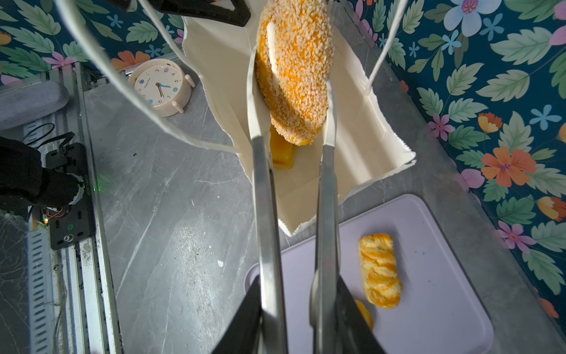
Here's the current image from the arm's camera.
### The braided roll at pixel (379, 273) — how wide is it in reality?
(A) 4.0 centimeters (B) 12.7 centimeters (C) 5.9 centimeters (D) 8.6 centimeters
C

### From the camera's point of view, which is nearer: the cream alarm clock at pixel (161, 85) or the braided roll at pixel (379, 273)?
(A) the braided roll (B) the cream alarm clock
A

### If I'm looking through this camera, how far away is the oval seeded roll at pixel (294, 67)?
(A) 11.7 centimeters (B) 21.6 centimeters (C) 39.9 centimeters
A

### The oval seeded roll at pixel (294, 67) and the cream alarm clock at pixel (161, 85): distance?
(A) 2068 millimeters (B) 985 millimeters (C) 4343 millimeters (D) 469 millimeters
D

